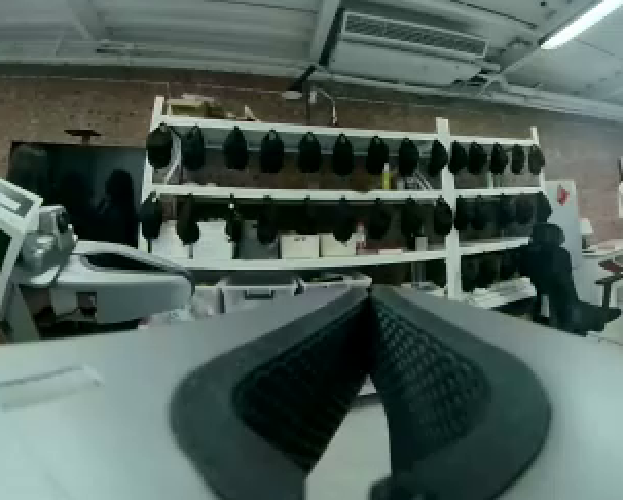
Estimate how far from the lens the spot at x=348, y=33 is. Give it in feet. Just the number. 5.7
Distance, the spot at x=218, y=9 to the spot at x=212, y=101? Give it in feet. Just the number. 2.8
Compute the depth of the spot at x=218, y=9 in camera coordinates. Give it in feet. Just the number. 6.3
what is distance of the spot at x=212, y=101 to the camera
Give it in feet. Just the number. 6.2
